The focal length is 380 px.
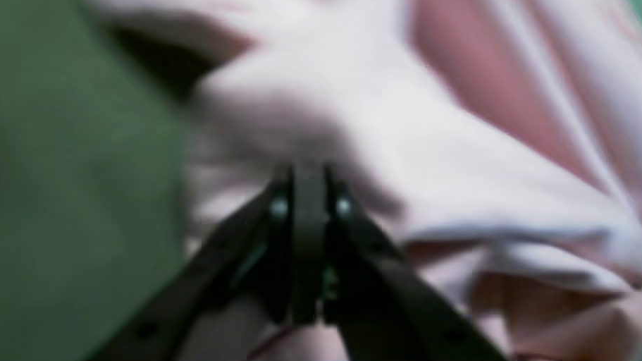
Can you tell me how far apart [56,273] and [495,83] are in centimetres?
22.4

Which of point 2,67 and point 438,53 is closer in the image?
point 2,67

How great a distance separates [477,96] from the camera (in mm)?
221

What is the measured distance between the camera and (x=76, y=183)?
125 mm

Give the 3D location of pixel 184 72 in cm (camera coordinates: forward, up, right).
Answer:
(15.0, 4.2, -5.3)

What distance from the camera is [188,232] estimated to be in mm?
140

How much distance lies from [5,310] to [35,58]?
0.083m

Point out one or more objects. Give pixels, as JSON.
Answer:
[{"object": "t-shirt", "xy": [440, 166]}]

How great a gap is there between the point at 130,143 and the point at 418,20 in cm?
16.1

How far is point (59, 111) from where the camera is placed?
12.7 centimetres

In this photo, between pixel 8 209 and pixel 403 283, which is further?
pixel 8 209

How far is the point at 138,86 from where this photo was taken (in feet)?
0.462

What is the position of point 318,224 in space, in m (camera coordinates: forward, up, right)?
(0.095, -0.011, -0.001)

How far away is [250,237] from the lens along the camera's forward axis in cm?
8.2

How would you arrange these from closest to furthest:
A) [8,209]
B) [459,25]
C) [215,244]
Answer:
[215,244] < [8,209] < [459,25]

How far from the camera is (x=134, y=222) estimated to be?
132mm

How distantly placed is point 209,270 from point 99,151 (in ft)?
0.285

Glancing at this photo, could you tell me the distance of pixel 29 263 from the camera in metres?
0.115
